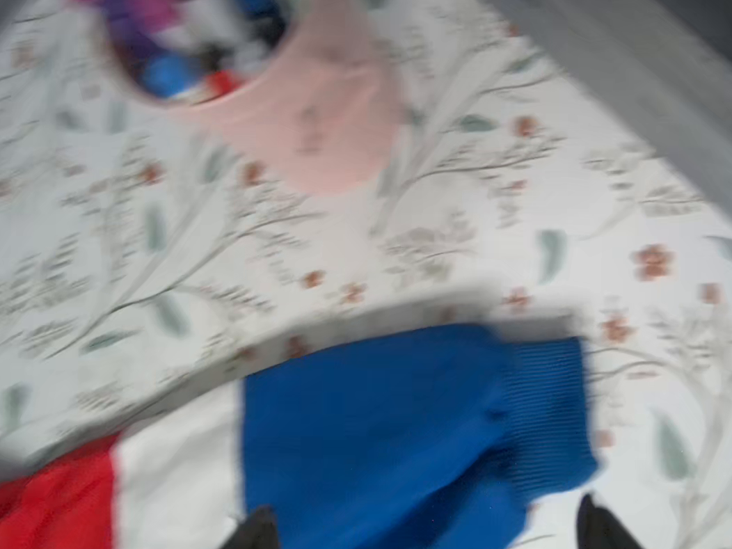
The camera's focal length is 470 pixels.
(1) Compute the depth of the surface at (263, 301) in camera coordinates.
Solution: 29.4 cm, roughly.
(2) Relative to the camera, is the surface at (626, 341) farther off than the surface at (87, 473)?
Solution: No
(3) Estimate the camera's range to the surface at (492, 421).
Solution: It's 20.8 cm away.
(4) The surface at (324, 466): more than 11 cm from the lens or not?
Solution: Yes
